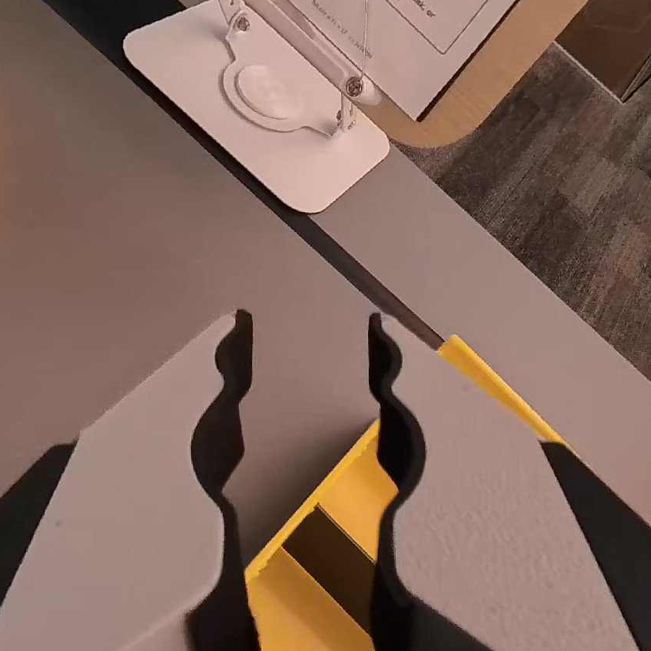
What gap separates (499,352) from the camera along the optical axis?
0.562 metres

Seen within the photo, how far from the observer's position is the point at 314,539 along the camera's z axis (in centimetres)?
35.3

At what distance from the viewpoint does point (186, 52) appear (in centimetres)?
57.7

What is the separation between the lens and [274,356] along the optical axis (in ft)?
1.513
